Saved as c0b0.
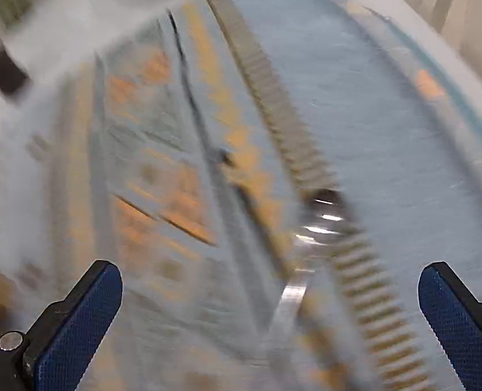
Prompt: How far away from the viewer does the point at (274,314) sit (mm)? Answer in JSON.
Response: {"answer_mm": 252}

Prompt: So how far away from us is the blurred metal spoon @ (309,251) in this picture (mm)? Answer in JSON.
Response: {"answer_mm": 260}

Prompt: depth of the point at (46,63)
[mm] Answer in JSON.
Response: {"answer_mm": 568}

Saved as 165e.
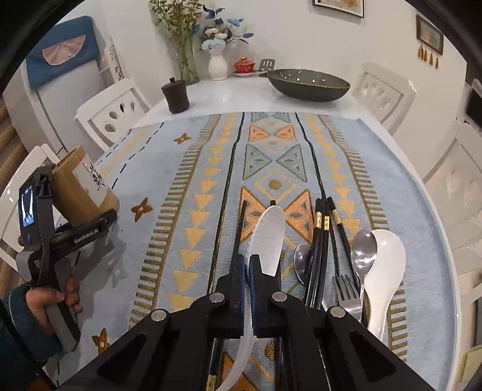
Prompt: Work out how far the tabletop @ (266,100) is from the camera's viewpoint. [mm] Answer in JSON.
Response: {"answer_mm": 470}

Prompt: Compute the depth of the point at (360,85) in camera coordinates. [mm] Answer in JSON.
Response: {"answer_mm": 558}

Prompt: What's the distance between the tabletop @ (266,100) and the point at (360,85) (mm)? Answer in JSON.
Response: {"answer_mm": 531}

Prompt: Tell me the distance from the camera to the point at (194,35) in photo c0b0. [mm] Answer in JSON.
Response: {"answer_mm": 415}

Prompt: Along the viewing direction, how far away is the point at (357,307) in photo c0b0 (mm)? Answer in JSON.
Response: {"answer_mm": 231}

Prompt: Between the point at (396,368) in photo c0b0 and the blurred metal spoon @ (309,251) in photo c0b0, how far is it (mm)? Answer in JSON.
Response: {"answer_mm": 109}

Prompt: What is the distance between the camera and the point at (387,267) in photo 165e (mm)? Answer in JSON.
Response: {"answer_mm": 146}

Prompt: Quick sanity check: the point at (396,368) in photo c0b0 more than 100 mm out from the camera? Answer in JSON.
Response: {"answer": true}

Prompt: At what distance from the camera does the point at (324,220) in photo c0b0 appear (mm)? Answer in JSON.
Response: {"answer_mm": 264}

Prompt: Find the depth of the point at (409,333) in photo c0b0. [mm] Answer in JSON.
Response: {"answer_mm": 211}

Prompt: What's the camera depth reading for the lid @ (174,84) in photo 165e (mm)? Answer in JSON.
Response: {"answer_mm": 414}

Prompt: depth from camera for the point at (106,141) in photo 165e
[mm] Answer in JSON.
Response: {"answer_mm": 469}

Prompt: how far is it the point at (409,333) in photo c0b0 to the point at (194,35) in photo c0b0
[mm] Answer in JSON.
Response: {"answer_mm": 402}

